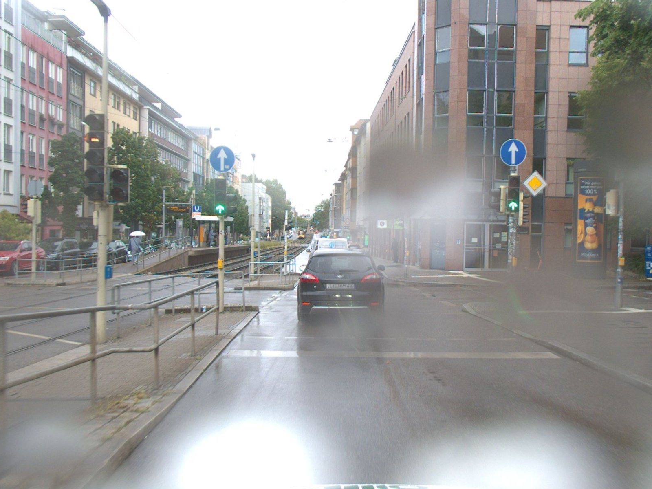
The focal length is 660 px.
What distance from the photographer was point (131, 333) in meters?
12.2

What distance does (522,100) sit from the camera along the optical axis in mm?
34431

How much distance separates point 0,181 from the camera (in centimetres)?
4369

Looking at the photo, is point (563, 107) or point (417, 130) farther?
point (417, 130)

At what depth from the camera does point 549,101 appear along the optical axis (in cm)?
3445

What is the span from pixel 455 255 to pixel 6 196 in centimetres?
2987

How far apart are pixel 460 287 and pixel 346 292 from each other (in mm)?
12030

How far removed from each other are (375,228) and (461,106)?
32.2m

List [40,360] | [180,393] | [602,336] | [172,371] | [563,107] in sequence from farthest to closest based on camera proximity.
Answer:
[563,107] > [602,336] > [40,360] > [172,371] > [180,393]

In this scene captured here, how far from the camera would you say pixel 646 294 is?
19.3 m

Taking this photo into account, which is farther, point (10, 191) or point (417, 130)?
point (10, 191)

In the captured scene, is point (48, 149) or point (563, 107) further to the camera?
point (48, 149)

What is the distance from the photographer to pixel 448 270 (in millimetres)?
33625

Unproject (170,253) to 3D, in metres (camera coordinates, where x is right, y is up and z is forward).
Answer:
(-9.70, -0.55, 41.25)

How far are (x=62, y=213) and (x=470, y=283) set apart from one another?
40.2 m

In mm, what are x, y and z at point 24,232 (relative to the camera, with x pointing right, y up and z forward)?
(-17670, 674, 38988)

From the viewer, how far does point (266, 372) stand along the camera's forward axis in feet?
27.1

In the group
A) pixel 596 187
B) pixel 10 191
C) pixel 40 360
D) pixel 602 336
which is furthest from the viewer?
pixel 10 191

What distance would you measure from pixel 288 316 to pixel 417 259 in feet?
81.5

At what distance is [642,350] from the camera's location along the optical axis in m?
9.16

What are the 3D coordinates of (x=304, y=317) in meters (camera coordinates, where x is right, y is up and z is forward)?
(-0.42, -1.35, 12.83)

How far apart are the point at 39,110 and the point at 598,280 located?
4203 centimetres

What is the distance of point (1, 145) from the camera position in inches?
1714
